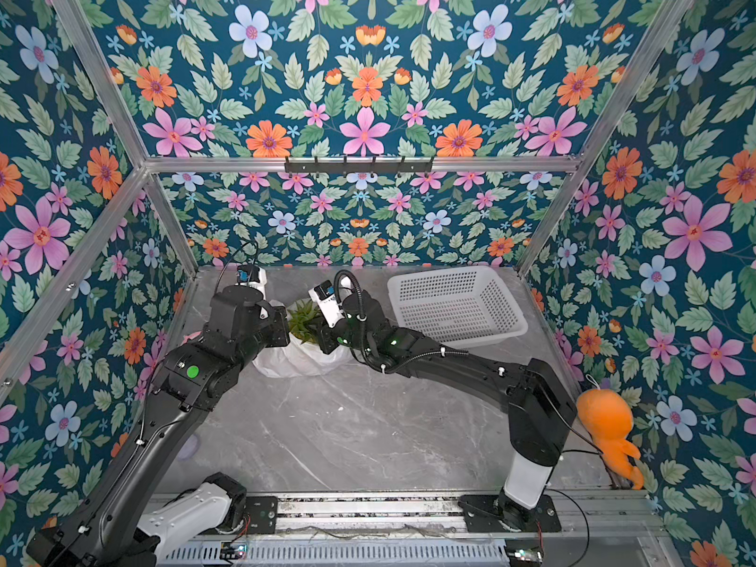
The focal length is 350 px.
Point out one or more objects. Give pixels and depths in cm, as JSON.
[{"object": "grey purple sponge", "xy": [189, 448], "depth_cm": 82.9}, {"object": "black hook rail", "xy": [403, 166], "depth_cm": 93.1}, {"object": "white vented cable duct", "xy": [450, 552], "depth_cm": 71.2}, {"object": "orange plush toy", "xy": [605, 416], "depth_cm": 82.2}]
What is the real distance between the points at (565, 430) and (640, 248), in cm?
56.4
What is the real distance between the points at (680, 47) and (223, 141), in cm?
102.1
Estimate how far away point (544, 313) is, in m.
1.155
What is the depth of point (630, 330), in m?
0.827
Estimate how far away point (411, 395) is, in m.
0.936
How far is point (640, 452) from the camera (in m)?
0.796
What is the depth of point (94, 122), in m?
0.792
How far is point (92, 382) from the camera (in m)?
0.792
